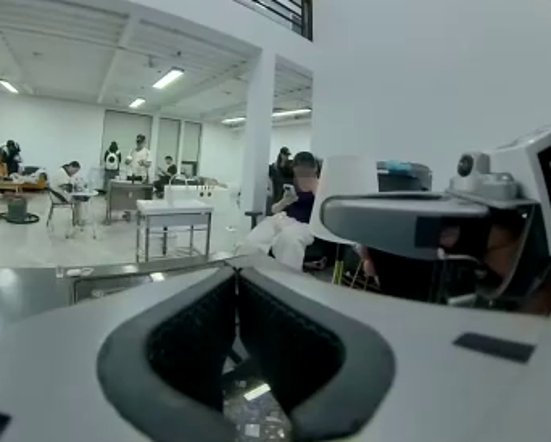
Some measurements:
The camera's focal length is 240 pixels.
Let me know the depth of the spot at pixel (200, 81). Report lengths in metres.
3.97
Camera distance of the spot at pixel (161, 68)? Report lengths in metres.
3.29
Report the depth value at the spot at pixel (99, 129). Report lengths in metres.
4.83
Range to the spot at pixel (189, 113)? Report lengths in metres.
5.15
